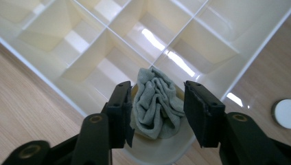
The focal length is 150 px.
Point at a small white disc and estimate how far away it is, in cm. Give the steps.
Pixel: (282, 113)
Endpoints: (281, 99), (281, 126)
Size in pixels = 126 - 99 = 27 px
Real size: about 3.1 cm
Distance from the camera = focal length * real size / size in pixels = 150 * 3.1 / 27 = 17.2 cm
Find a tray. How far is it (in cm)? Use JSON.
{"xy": [62, 51], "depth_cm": 18.6}
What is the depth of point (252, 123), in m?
0.060
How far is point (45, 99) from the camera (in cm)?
18.1
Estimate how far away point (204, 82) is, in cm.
17.6
